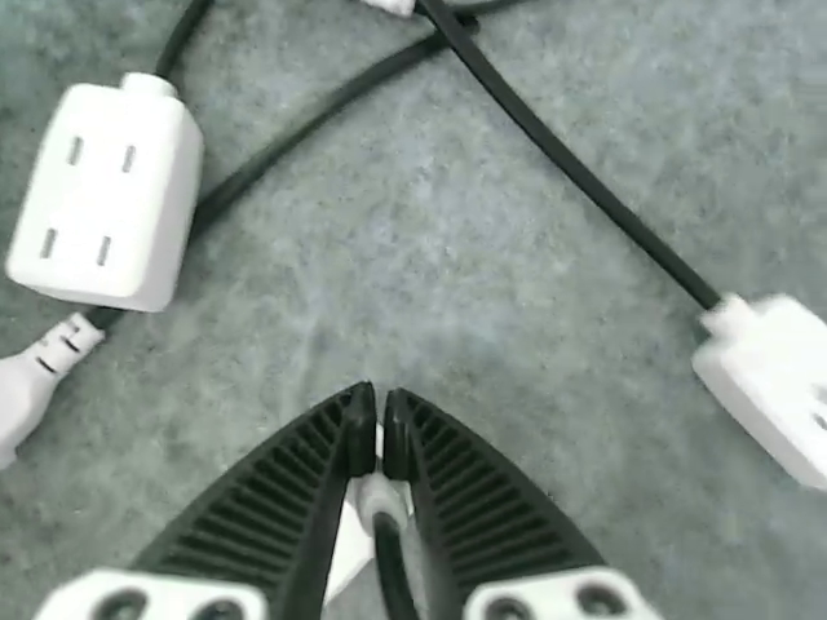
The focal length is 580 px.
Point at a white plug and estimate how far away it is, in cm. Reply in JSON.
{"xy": [101, 231], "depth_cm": 12.9}
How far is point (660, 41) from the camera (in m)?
0.170
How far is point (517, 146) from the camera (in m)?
0.164
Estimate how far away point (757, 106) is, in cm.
17.2
